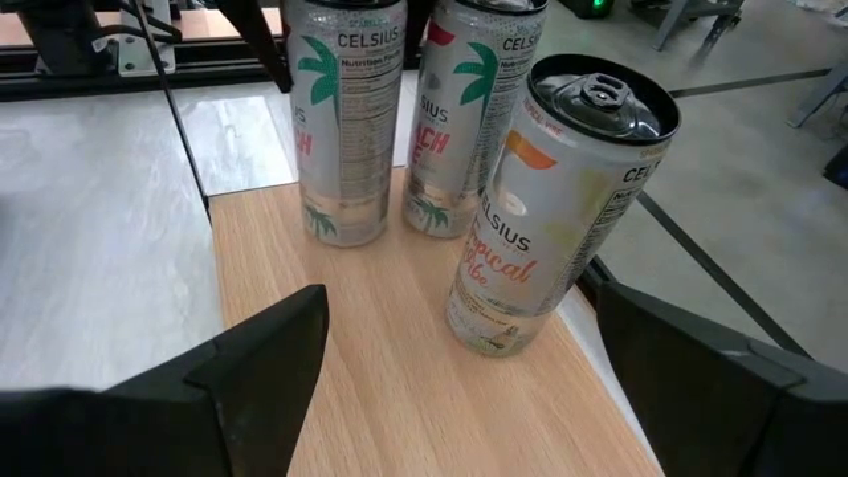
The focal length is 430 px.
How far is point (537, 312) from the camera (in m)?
0.217
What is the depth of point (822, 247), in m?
1.676
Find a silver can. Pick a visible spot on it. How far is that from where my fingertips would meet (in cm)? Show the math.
Where the fingertips would meet: at (465, 311), depth ≈ 10.9 cm
Silver can: at (346, 37), depth ≈ 18.5 cm
Ahead = object depth - fingertip depth = 18.5 - 10.9 = 7.6 cm
Right of the fingertips ≈ -4.4 cm
Down from the fingertips ≈ -10.5 cm
Distance = √(ahead² + right² + down²) = √(7.6² + (-4.4)² + (-10.5)²) = 13.7 cm
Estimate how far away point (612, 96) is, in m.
0.157
